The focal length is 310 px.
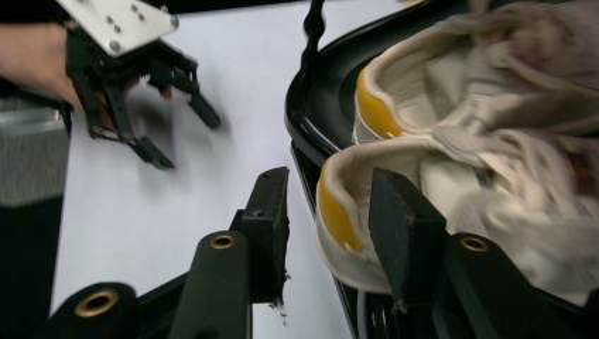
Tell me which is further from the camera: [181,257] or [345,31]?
[345,31]

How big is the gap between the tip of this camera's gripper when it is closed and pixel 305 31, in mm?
166

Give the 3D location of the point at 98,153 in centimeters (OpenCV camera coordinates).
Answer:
(-22.2, -1.8, 33.7)

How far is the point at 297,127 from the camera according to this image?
0.776 feet

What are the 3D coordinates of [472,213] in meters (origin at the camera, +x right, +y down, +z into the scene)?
(0.060, 0.016, 0.106)

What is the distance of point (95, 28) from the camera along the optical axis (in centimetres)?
22.5

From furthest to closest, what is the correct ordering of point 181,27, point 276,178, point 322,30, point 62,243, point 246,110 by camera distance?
point 181,27 > point 246,110 > point 62,243 > point 322,30 > point 276,178

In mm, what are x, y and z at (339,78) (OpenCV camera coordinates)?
(35, -77, 261)

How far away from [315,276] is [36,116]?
4.594 ft

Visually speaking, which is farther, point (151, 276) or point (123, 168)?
point (123, 168)

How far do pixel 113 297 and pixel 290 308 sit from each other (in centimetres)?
22.3

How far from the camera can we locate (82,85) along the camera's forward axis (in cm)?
25.1

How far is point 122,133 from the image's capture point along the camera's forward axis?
267mm

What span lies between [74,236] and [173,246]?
0.303 ft

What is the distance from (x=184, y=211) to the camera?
30.4cm

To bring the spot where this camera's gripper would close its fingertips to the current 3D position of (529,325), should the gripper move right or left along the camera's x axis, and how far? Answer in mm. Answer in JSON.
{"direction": "right", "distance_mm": 26}

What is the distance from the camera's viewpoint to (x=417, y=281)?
70 mm

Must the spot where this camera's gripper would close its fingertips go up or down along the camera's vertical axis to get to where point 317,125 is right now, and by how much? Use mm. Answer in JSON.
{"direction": "up", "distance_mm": 41}

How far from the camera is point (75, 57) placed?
245 millimetres

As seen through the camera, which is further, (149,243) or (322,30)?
(149,243)

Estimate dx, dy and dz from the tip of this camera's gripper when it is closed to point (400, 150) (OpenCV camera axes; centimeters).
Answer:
(3.6, -1.5, 2.3)

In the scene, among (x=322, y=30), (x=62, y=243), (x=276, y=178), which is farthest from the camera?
(x=62, y=243)

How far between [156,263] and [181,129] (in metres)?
0.160

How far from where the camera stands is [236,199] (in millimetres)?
314

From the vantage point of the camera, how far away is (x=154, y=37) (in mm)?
246

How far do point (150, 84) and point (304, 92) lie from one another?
15.9cm

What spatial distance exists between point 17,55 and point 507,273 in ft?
1.224
